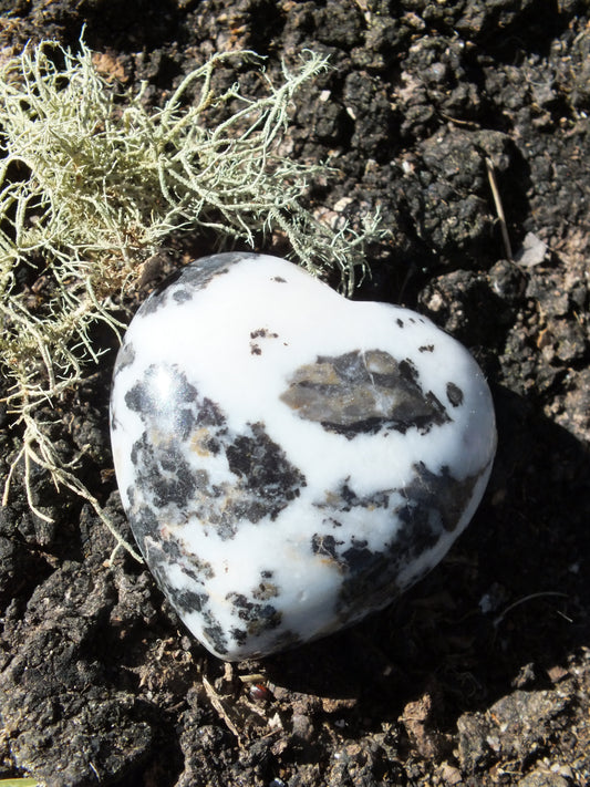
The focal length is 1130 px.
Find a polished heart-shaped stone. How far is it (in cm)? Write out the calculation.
Location: (290, 449)
Endpoints: (187, 267), (383, 606)
Size in the image = √((383 − 187)² + (606 − 267)²) = 392 px
Real size ≈ 6.1 cm
Distance = focal length × real size ÷ size in the image = 1130 × 6.1 ÷ 392 = 17.6 cm
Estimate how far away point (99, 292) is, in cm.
20.2
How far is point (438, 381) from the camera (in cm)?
18.1
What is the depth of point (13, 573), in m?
0.19
